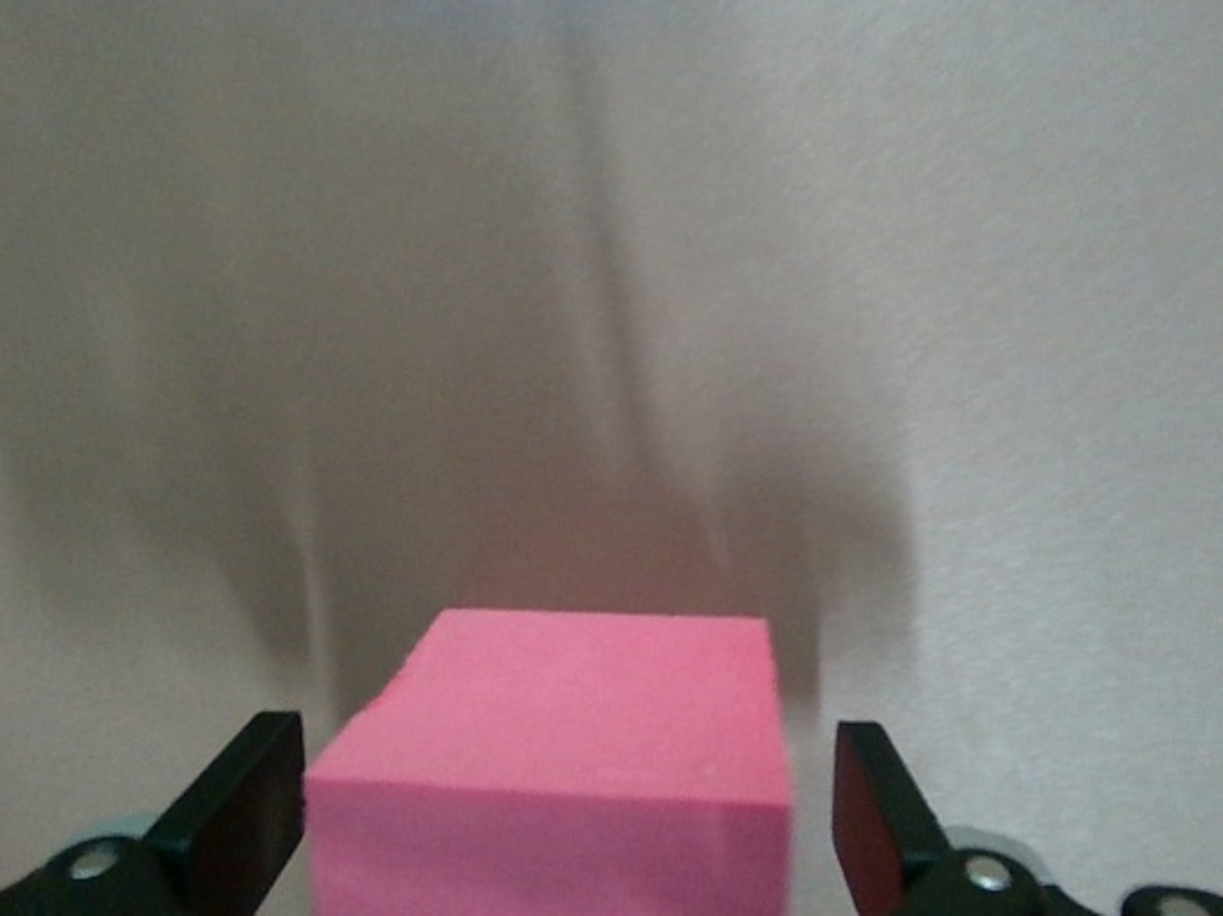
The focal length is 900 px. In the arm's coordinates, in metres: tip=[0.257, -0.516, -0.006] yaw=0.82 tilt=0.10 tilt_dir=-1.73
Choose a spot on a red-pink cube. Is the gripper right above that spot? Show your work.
Red-pink cube: at (552, 786)
Spot straight below the gripper: (574, 756)
Offset right in the picture ≈ 0.007 m (as if seen from straight overhead; perspective puts the point's pixel left of the landing spot)
Offset up in the picture ≈ 0.027 m (as if seen from straight overhead; perspective puts the point's pixel below the landing spot)
Picture right, in the arm's axes = (cos(yaw), sin(yaw)) = (cos(0.82), sin(0.82)) = (0.682, 0.731)
Picture up, in the arm's axes = (-sin(yaw), cos(yaw)) = (-0.731, 0.682)
Move = offset right * picture right + offset up * picture up = 0.007 * (0.682, 0.731) + 0.027 * (-0.731, 0.682) = (-0.015, 0.024) m
New position = tip + move = (0.257, -0.516) + (-0.015, 0.024) = (0.242, -0.492) m
Distance to move = sqrt((-0.015)^2 + 0.024^2) = 0.028 m
Lined up (within 0.02 m)? 0.028 >= 0.02, so no
